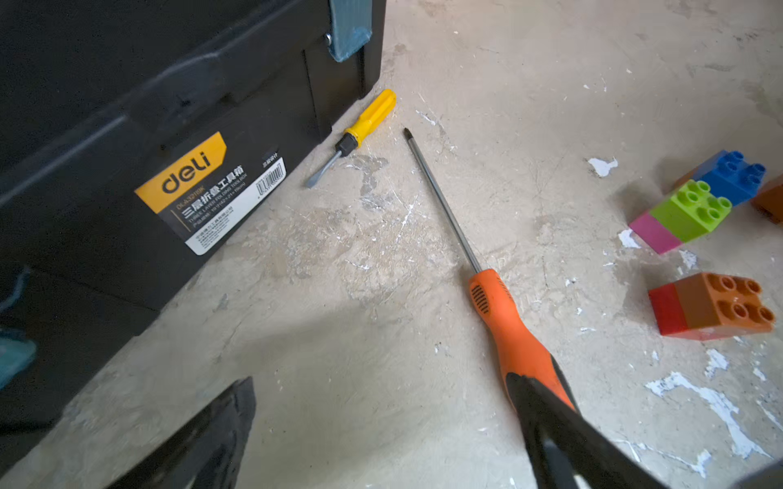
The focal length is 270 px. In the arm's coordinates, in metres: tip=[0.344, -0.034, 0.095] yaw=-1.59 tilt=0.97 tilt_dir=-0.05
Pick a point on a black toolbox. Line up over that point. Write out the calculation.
Black toolbox: pixel (167, 106)
Going straight down, the gripper lands at: (383, 396)
Error right in the picture: about -0.096 m
Error up in the picture: about 0.103 m
Picture right, in the arm's axes = (cos(yaw), sin(yaw)) = (cos(-1.59), sin(-1.59)) = (-0.019, -1.000)
Picture up, in the arm's axes = (-sin(yaw), cos(yaw)) = (1.000, -0.019)
Move = error right * picture right + error up * picture up = -0.096 * (-0.019, -1.000) + 0.103 * (1.000, -0.019) = (0.105, 0.094) m
Goal = tip + move = (0.344, -0.034) + (0.105, 0.094) = (0.449, 0.060) m
Length of the move = sqrt(0.105^2 + 0.094^2) = 0.141 m
Lined up already (within 0.02 m)? 0.141 >= 0.02, so no
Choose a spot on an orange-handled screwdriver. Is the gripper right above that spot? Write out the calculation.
Orange-handled screwdriver: pixel (526, 359)
Going straight down, the gripper lands at: (383, 396)
Error right in the picture: about 0.082 m
Error up in the picture: about 0.017 m
Picture right, in the arm's axes = (cos(yaw), sin(yaw)) = (cos(-1.59), sin(-1.59)) = (-0.019, -1.000)
Picture up, in the arm's axes = (-sin(yaw), cos(yaw)) = (1.000, -0.019)
Move = error right * picture right + error up * picture up = 0.082 * (-0.019, -1.000) + 0.017 * (1.000, -0.019) = (0.015, -0.082) m
Goal = tip + move = (0.344, -0.034) + (0.015, -0.082) = (0.359, -0.116) m
Length of the move = sqrt(0.015^2 + (-0.082)^2) = 0.083 m
Lined up (within 0.02 m)? 0.083 >= 0.02, so no
